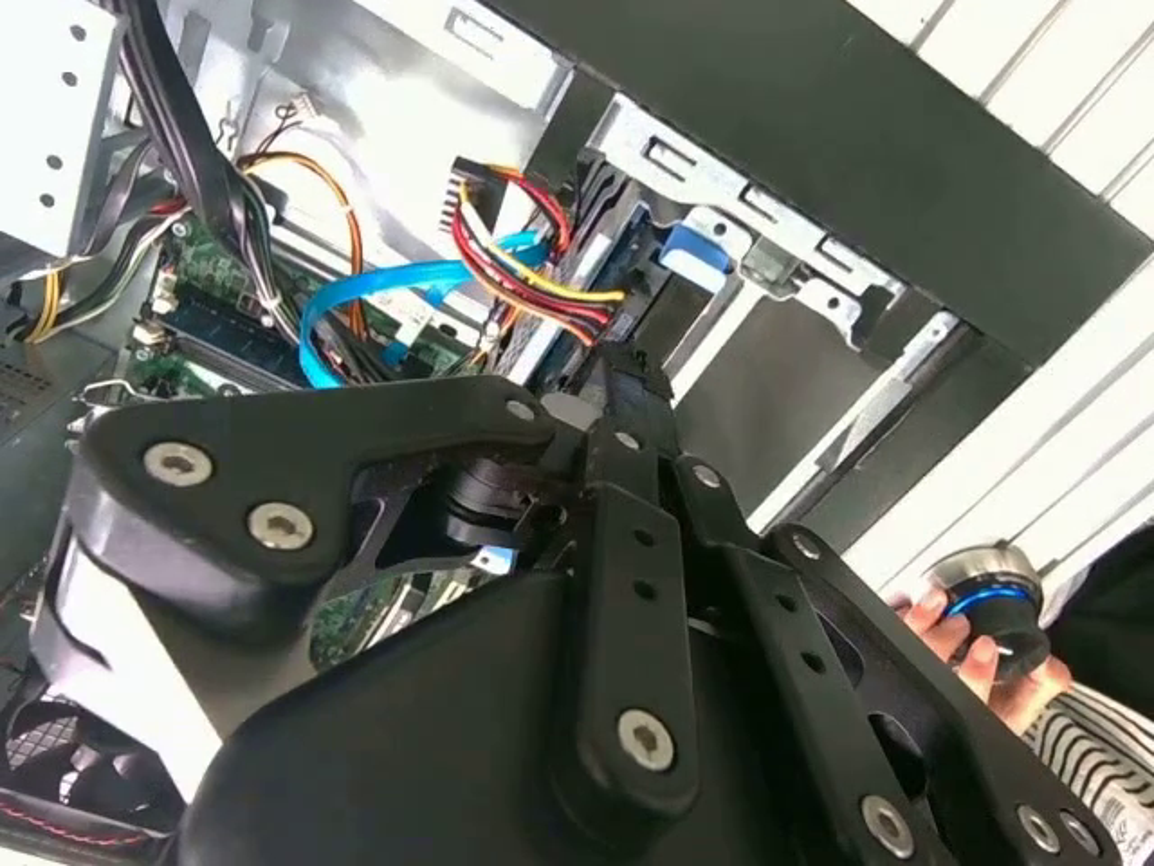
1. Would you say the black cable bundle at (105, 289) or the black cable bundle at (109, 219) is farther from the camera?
The farther one is the black cable bundle at (105, 289).
